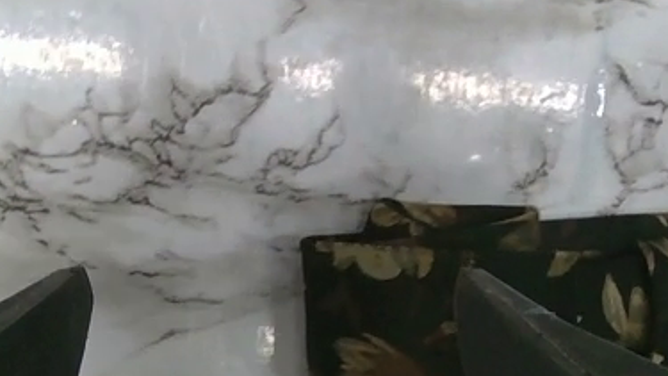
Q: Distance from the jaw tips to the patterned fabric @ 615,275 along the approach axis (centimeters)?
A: 5.4 cm.
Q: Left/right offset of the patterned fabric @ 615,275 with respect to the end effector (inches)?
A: 4.6 in right.
